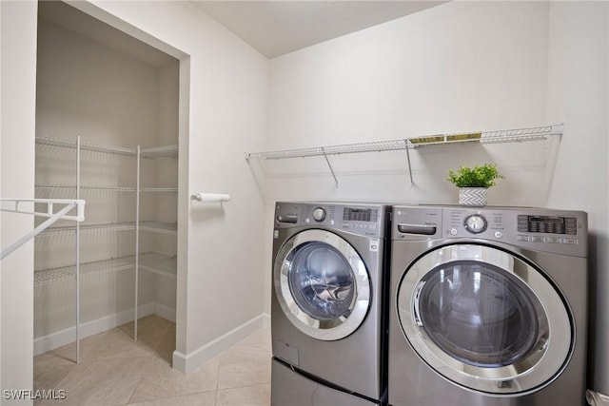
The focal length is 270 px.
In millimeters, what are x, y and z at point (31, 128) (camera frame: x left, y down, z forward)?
(1197, -326, 1185)

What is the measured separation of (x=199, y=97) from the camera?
181cm

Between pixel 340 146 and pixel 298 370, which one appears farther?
pixel 340 146

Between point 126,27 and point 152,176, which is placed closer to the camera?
point 126,27

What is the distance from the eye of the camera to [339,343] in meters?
1.24

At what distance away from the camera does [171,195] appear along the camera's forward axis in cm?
252

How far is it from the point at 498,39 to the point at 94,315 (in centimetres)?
350

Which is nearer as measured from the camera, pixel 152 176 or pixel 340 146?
pixel 340 146

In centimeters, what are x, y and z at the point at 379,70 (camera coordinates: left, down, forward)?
(-54, -95, 194)

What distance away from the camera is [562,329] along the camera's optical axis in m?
0.88

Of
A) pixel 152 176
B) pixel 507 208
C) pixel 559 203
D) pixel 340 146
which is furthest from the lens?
pixel 152 176

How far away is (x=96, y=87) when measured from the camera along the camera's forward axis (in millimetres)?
2209

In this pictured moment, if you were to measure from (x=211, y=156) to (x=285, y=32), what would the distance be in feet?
3.61

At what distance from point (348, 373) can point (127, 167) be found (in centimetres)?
243

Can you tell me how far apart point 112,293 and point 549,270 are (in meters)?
2.96

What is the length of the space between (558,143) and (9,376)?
2.71 m

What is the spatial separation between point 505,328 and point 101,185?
2.81 meters

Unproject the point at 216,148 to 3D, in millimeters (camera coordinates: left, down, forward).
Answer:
(636, -392, 1947)

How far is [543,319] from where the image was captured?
2.98 ft

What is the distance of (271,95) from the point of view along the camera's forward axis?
244 centimetres

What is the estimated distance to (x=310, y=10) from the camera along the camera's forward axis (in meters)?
1.80

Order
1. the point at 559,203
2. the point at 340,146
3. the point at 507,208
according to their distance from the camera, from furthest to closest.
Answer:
the point at 340,146, the point at 559,203, the point at 507,208

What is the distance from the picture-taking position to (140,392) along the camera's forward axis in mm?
1580
